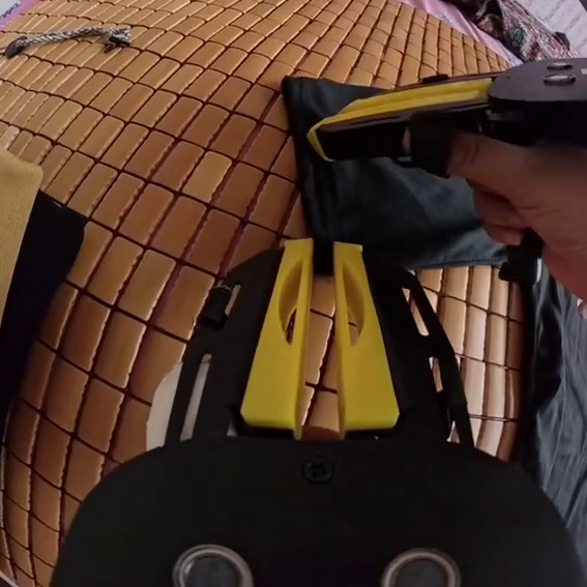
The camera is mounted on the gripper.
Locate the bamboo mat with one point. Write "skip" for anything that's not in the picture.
[171, 76]
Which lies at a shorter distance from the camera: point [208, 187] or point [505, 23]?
point [208, 187]
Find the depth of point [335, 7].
26.5 centimetres
